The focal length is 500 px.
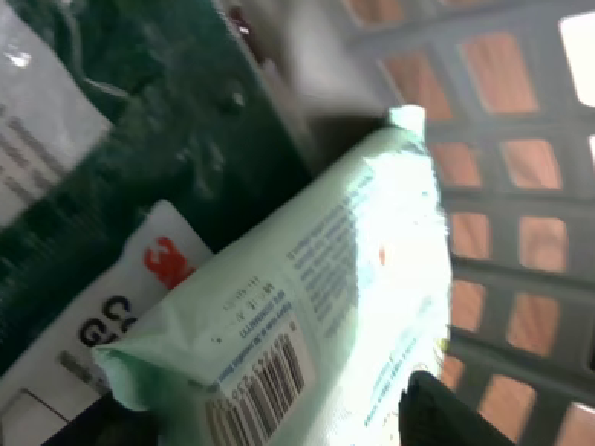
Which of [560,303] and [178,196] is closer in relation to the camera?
[178,196]

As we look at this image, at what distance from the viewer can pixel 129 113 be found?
0.101m

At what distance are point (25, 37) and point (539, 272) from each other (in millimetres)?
152

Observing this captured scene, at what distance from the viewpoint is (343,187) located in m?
0.115

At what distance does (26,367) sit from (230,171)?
60 millimetres

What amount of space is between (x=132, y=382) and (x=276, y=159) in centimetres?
7.0

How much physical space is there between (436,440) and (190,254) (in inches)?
2.55

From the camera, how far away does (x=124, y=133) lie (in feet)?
0.329

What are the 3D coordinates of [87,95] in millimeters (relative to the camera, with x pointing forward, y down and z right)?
(94, -25, -41)

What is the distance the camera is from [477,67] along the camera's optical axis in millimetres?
124

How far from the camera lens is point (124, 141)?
3.96 inches

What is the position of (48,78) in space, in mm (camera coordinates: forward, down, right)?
(89, -27, -46)

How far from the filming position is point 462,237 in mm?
169

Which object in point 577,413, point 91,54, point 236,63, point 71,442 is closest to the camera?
point 71,442

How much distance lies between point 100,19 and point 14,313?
0.190 feet

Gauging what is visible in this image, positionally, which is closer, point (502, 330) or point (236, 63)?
point (236, 63)

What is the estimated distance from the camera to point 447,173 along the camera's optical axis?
0.513 ft

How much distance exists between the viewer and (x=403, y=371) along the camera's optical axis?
0.432 feet

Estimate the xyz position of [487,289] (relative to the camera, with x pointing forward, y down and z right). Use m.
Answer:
(0.167, 0.022, 0.062)

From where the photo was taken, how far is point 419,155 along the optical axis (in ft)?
0.458

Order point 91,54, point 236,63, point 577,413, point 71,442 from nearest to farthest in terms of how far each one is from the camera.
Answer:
1. point 71,442
2. point 91,54
3. point 236,63
4. point 577,413
